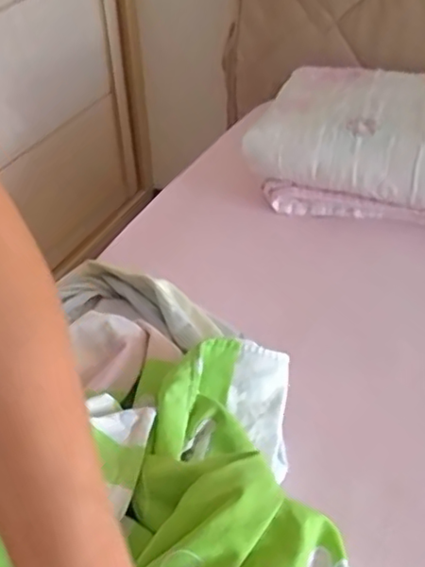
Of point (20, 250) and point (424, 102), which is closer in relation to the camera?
point (20, 250)

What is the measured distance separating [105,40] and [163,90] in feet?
0.525

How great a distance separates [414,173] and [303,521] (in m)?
0.536

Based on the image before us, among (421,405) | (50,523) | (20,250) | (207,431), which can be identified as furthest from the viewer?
(421,405)

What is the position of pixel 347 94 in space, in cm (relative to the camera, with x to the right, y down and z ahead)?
(19.0, -26.3, 96.2)

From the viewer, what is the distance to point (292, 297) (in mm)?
979

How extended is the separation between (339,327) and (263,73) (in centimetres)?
54.7

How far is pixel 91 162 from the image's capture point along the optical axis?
1538mm

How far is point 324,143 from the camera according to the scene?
88.1 cm

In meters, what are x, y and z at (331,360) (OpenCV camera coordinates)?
(0.180, 0.120, 0.966)

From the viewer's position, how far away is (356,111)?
923 millimetres

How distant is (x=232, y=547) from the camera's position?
0.421m

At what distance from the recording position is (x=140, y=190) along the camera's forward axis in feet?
5.381

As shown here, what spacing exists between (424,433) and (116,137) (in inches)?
40.24

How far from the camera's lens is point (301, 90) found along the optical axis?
0.938 metres

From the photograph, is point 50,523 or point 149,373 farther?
point 149,373

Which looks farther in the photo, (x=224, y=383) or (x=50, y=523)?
(x=224, y=383)

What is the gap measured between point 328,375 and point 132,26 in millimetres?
922

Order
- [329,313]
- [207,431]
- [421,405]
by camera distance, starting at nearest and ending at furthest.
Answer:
[207,431] < [421,405] < [329,313]

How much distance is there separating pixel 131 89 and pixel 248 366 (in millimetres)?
1090

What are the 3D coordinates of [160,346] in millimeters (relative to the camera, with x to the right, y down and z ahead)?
(-53, 66, 638)

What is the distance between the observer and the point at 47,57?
1423 millimetres

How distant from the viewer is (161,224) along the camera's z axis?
1.102 m
